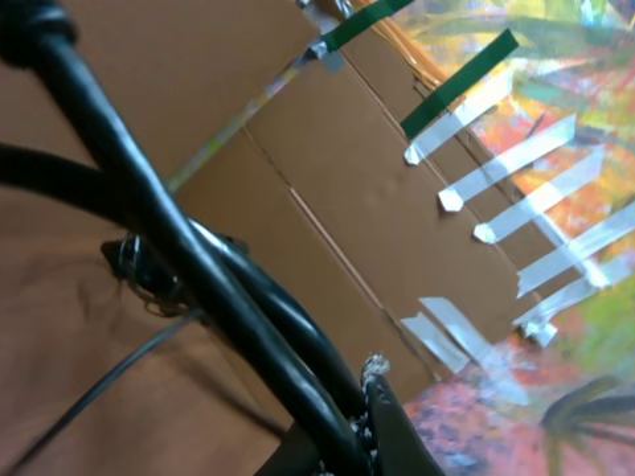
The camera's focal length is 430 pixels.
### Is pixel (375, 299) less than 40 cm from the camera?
nope

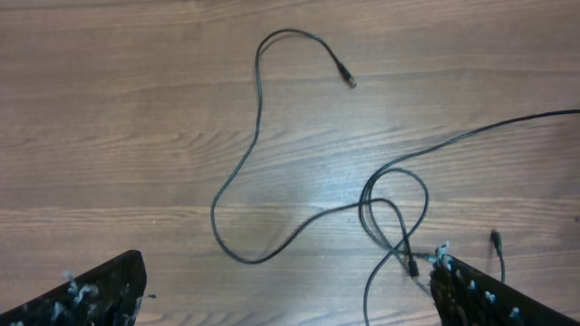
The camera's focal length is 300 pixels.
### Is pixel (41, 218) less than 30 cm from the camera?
nope

